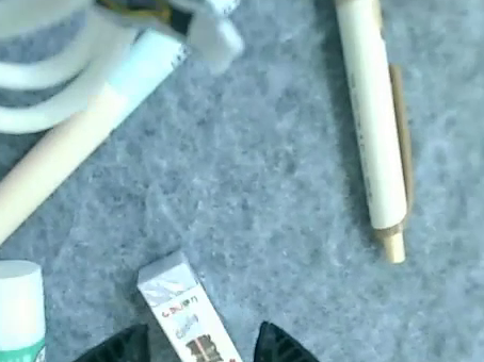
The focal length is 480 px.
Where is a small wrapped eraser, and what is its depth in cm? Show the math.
Location: (204, 358)
Edge pixels: (179, 357), (225, 330)
Size in pixels = √((225 − 179)² + (357 − 330)²) = 53 px
Physical size ≈ 1.6 cm
Distance = focal length × physical size ÷ size in pixels = 480 × 1.6 ÷ 53 = 14.5 cm
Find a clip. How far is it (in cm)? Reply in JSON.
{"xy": [401, 131], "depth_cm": 14.2}
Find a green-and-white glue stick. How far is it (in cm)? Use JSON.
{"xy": [7, 331], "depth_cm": 13.6}
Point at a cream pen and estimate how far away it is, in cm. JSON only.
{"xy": [35, 179], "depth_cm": 13.3}
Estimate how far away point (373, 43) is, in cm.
13.0
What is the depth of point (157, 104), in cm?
13.9
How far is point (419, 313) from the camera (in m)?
0.17
